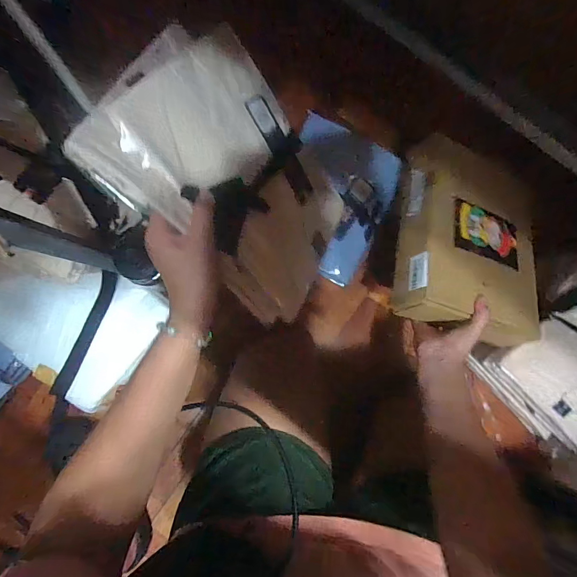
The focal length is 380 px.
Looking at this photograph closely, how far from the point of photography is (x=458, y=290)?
50.8cm

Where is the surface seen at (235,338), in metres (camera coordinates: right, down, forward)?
(-0.085, 0.081, 0.608)

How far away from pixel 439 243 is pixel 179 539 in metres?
0.47

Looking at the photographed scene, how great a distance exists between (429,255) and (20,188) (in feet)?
1.81

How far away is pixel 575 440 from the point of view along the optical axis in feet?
1.93

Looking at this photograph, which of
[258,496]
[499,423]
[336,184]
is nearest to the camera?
[258,496]

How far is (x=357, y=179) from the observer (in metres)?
0.68

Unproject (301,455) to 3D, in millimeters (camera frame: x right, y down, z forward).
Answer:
(16, 215, 484)

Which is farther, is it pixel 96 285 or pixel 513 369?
pixel 96 285

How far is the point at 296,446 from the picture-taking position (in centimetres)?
48.9

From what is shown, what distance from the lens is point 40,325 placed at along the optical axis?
66.3cm

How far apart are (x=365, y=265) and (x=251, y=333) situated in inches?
10.72

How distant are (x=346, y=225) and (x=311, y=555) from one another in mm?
496

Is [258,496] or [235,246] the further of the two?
[258,496]

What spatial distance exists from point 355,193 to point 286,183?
0.978ft

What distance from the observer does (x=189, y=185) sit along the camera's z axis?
32.3 cm

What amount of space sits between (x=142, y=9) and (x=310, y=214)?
36.33 inches

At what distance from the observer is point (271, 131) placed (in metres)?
0.41

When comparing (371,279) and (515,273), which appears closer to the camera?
(515,273)

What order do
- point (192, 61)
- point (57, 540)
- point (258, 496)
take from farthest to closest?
point (258, 496) → point (192, 61) → point (57, 540)

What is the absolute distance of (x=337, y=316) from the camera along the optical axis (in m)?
0.75

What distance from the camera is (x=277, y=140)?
41.1 cm

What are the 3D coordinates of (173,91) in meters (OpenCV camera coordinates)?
(-0.096, -0.165, 0.317)
